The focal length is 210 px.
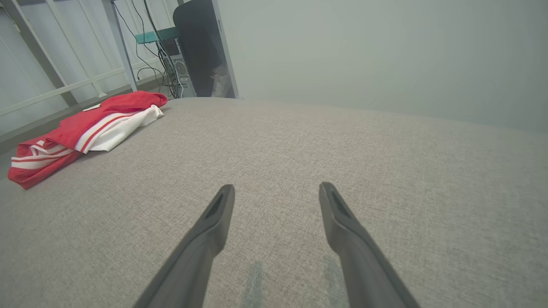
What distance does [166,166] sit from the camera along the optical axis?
24.9 cm

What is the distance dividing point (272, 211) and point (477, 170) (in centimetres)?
17.9

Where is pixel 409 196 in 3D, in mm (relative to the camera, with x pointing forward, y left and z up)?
(162, -105, -33)

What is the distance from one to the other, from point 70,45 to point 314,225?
2.02m

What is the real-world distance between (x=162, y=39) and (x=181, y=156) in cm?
103.5

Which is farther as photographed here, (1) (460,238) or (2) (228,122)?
(2) (228,122)

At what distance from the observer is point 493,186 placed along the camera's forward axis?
0.16m

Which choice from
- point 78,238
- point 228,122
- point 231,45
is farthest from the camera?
point 231,45

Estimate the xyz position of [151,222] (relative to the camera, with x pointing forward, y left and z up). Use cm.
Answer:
(18.2, 10.5, -6.0)

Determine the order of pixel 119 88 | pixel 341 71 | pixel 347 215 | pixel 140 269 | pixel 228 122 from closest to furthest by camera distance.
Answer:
pixel 347 215 → pixel 140 269 → pixel 228 122 → pixel 341 71 → pixel 119 88

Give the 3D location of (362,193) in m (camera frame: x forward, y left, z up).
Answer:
(0.171, -0.072, -0.032)

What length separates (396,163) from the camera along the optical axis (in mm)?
197

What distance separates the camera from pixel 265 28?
2.068 feet

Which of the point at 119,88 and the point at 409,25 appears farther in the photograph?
the point at 119,88

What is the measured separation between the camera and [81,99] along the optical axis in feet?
4.92

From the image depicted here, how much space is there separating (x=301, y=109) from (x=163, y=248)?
0.883ft

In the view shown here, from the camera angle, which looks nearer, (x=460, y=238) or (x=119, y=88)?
(x=460, y=238)

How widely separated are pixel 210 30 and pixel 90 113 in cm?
93.9

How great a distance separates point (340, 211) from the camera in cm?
8.7

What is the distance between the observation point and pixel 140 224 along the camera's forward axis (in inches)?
7.17

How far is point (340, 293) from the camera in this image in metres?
0.12

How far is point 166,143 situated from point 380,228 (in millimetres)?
284

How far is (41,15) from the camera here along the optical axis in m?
1.23
